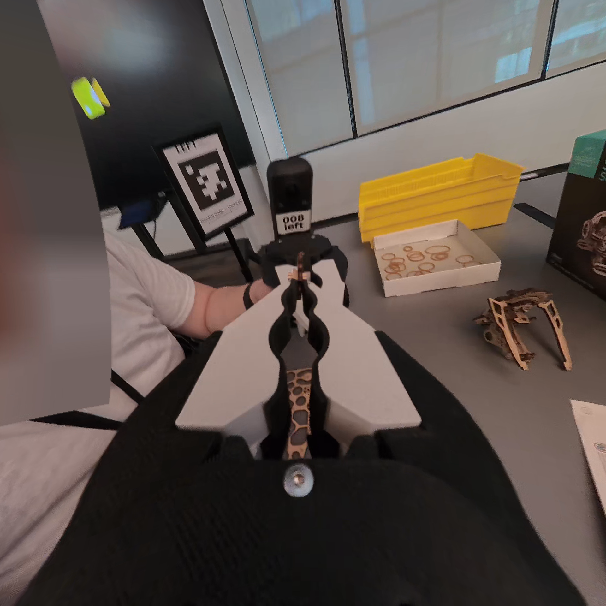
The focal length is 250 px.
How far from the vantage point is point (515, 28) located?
201.1 centimetres

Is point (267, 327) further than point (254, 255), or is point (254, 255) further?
point (254, 255)

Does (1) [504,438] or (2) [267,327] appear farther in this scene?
(1) [504,438]

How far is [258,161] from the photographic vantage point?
8.681 feet

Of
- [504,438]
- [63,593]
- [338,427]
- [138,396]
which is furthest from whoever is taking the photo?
[138,396]

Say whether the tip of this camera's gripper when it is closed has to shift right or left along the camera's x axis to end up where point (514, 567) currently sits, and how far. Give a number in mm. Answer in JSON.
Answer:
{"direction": "right", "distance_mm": 35}

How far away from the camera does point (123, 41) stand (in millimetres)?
1080

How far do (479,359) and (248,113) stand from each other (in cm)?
297.1

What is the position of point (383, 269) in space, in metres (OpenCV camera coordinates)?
(0.161, -0.067, 0.506)

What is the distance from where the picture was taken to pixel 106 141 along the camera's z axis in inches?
50.70

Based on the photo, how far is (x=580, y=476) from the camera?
7.70 inches

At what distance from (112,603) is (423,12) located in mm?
3245

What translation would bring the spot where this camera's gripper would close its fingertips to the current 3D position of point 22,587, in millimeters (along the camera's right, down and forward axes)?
(-260, 279, 84)

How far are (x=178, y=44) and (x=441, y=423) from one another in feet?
5.27

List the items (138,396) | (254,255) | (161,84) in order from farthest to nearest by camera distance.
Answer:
(254,255) → (161,84) → (138,396)

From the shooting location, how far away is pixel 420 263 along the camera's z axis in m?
0.48

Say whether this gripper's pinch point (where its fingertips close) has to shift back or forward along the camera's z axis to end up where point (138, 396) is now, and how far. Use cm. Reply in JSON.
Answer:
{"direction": "forward", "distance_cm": 17.4}

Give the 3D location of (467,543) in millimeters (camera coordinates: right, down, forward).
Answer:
(27, 40, 42)

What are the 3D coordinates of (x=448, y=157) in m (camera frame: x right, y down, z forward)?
(1.425, -1.418, 2.487)

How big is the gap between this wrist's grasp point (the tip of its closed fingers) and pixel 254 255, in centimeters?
165.5

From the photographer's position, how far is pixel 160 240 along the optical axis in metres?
3.05

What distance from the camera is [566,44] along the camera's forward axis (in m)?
2.02

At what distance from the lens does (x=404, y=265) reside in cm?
49.5

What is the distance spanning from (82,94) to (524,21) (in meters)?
3.11

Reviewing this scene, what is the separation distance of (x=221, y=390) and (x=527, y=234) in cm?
60.5

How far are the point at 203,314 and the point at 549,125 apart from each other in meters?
3.36

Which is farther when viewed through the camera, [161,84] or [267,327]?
[161,84]
